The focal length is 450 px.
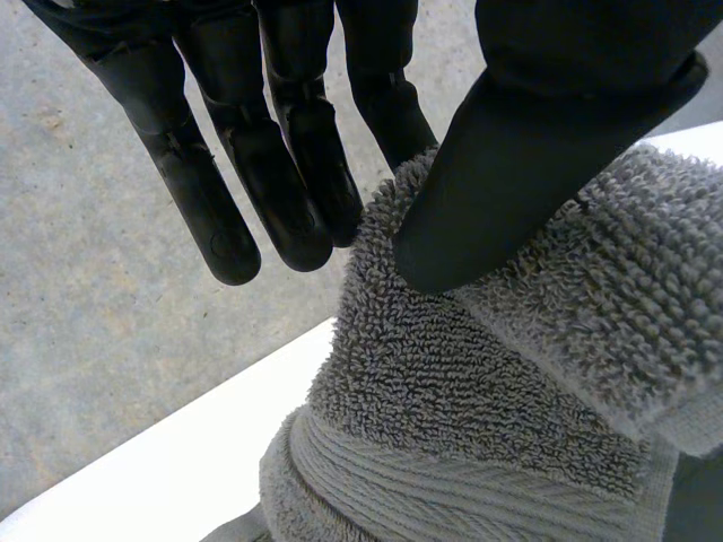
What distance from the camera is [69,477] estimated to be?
0.58 metres

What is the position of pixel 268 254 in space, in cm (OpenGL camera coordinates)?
(-14.1, 3.0, -66.3)

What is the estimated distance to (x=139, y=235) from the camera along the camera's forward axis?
596 millimetres

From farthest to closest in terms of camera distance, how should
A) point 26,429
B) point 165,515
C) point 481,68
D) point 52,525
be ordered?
point 481,68, point 26,429, point 52,525, point 165,515

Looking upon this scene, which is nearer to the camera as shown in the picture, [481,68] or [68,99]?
[68,99]

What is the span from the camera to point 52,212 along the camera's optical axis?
557mm

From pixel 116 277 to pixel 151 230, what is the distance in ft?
0.25

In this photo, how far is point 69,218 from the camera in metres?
0.56

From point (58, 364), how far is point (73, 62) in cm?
38.6

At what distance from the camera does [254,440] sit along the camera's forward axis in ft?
1.50

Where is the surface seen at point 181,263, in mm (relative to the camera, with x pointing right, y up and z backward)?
(-253, 16, -618)

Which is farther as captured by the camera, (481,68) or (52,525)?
(481,68)

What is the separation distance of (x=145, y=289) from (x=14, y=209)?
178 mm

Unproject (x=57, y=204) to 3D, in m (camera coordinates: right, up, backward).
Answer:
(-0.388, 0.089, -0.558)

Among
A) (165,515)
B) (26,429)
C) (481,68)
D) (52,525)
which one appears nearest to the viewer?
(165,515)

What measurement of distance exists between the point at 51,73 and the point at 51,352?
35.2 centimetres

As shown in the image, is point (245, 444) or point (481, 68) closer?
point (245, 444)

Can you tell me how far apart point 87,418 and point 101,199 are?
0.956ft

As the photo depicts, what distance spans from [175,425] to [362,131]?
1.670 ft

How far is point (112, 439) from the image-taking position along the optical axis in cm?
59.7

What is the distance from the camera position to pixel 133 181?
0.59 metres

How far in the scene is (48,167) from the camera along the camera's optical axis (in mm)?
552

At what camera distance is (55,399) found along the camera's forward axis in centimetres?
57.0
